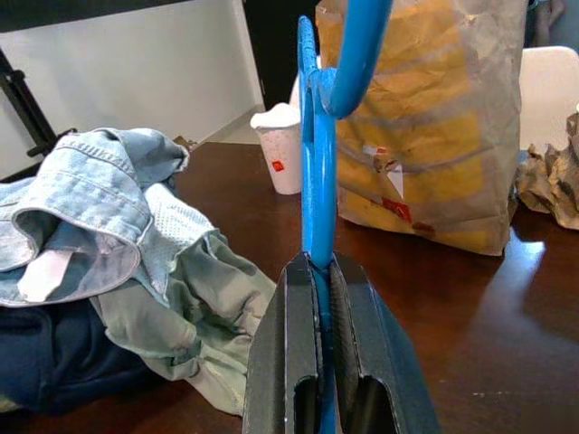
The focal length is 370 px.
Input: Do you think the spot at column 551, row 397 or the spot at column 245, row 324 is closer to the camera?
Output: The spot at column 551, row 397
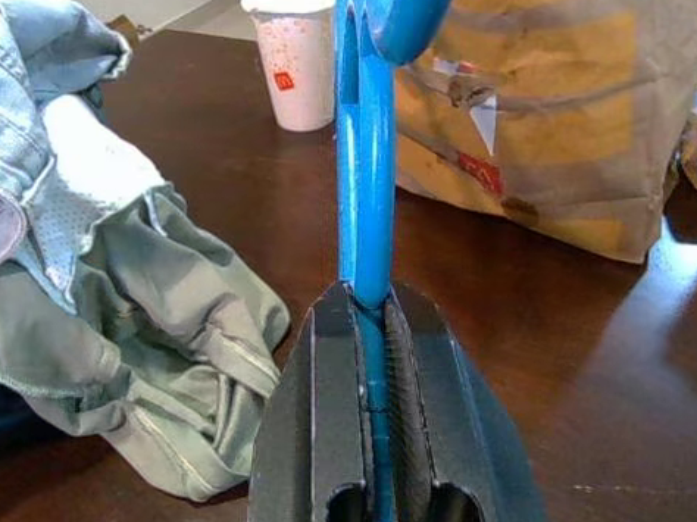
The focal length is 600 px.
Input: Do you think the spot at column 213, row 243 or the spot at column 493, row 215 is closer to the camera?
Output: The spot at column 213, row 243
